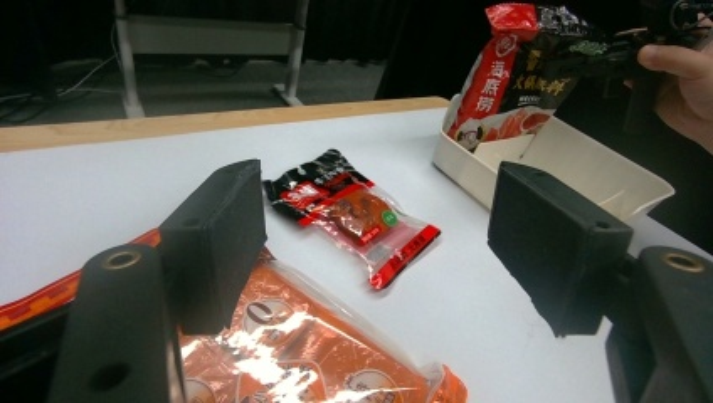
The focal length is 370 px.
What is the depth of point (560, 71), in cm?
41.5
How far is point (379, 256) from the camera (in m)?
0.324
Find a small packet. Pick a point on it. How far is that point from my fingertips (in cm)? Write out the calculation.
Where the fingertips would meet: pixel (372, 186), depth ≈ 10.8 cm
Small packet: pixel (320, 193), depth ≈ 36.3 cm
Ahead = object depth - fingertip depth = 36.3 - 10.8 = 25.5 cm
Right of the fingertips ≈ -4.0 cm
Down from the fingertips ≈ -0.3 cm
Total distance = √(ahead² + right² + down²) = √(25.5² + (-4.0)² + (-0.3)²) = 25.8 cm
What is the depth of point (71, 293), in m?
0.231
